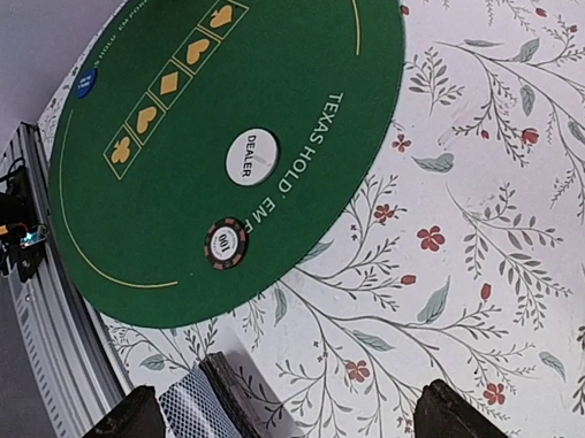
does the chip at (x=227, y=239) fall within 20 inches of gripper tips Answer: Yes
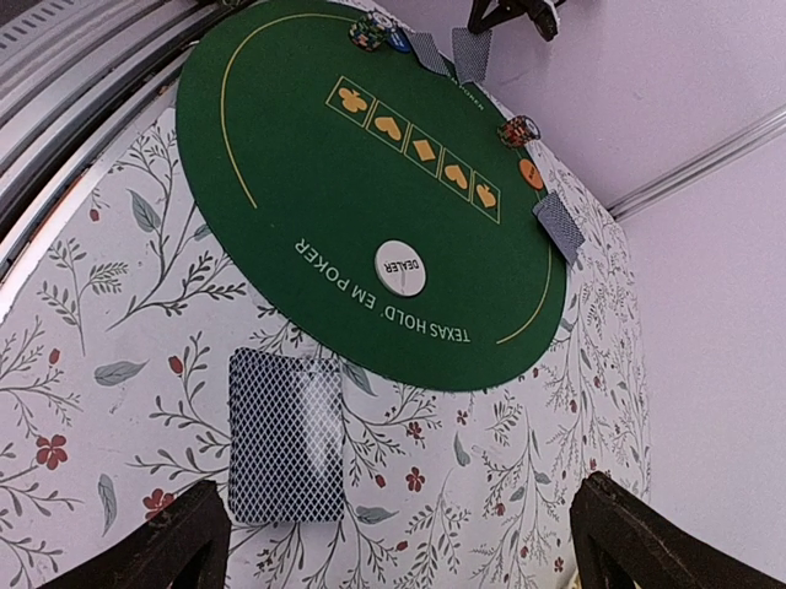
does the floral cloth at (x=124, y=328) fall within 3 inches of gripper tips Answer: No
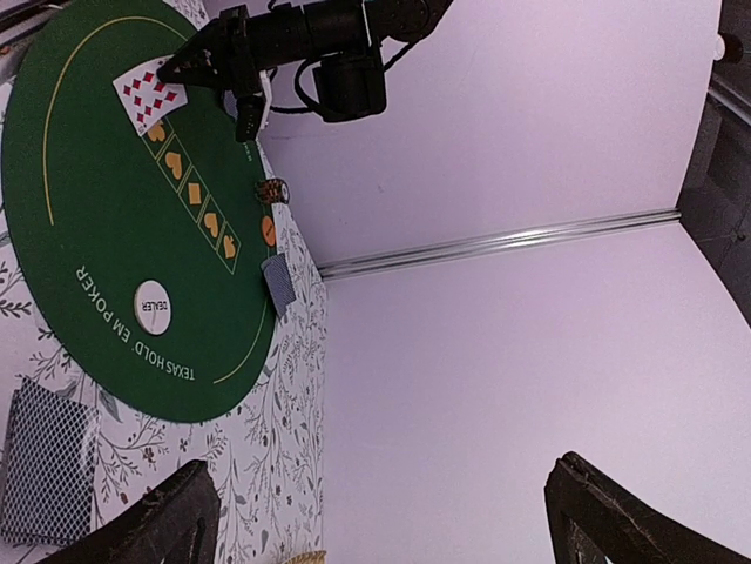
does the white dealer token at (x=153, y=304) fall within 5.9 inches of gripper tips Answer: No
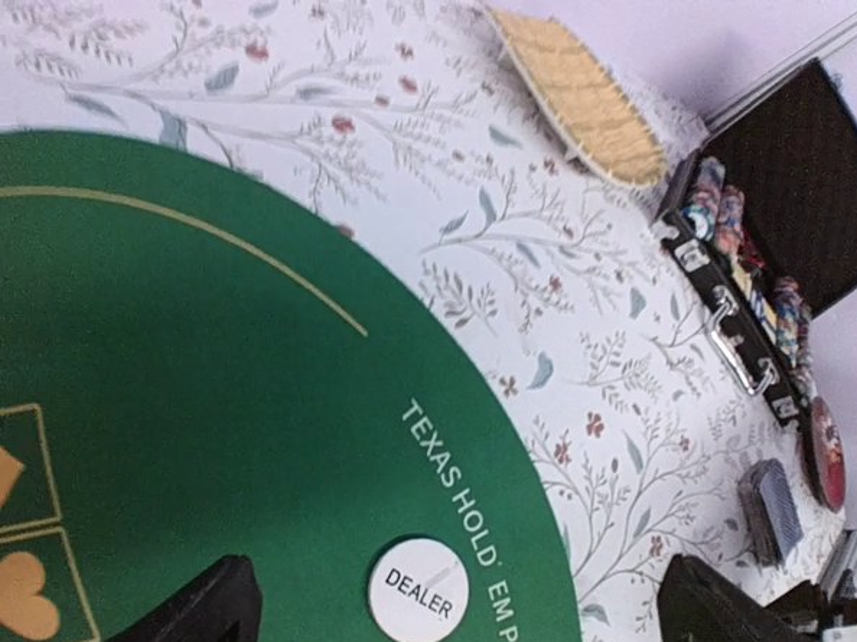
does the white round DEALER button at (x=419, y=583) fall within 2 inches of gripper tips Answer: No
